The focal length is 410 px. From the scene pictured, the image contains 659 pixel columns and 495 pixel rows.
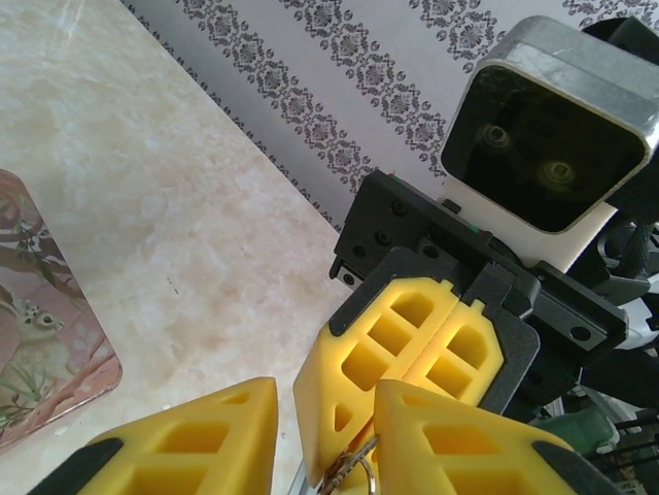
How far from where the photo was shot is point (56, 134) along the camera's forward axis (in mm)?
430

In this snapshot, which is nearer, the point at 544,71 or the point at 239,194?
the point at 544,71

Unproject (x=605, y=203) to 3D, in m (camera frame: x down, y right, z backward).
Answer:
(-0.013, 0.076, -0.108)

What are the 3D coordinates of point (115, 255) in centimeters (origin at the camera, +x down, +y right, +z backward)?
(0.4, -20.7, -40.3)

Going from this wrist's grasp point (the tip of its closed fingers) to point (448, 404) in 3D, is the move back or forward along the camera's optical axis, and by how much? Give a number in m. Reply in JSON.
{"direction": "back", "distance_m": 0.017}

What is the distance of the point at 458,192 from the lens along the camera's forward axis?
14.3cm

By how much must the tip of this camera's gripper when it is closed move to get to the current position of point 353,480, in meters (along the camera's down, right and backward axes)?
(0.021, 0.007, -0.004)

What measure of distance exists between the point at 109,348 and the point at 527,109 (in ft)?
0.91

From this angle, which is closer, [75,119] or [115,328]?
[115,328]

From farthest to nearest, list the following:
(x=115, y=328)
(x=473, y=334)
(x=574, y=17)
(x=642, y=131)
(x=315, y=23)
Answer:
(x=315, y=23)
(x=574, y=17)
(x=115, y=328)
(x=473, y=334)
(x=642, y=131)

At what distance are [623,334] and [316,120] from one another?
0.63 metres

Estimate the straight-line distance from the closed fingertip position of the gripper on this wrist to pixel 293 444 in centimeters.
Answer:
36.9

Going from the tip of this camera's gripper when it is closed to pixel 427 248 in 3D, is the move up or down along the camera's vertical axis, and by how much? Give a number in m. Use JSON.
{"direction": "up", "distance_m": 0.035}

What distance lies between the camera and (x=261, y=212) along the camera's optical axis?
0.59m

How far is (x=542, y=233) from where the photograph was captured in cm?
13.4

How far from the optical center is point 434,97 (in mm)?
619

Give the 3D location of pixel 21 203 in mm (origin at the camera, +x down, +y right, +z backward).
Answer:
(-33, -211, -280)

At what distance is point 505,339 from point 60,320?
0.26 m

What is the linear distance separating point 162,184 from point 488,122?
461 millimetres

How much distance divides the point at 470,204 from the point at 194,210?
1.384 ft

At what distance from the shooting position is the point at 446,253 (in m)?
0.14

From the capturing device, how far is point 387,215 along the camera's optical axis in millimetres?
147

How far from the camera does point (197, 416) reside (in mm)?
72

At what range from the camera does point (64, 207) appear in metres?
0.39

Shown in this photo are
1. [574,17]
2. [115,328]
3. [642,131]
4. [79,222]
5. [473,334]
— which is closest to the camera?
[642,131]

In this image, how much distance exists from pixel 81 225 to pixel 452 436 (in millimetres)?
419

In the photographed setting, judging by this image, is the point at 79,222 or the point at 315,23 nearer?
the point at 79,222
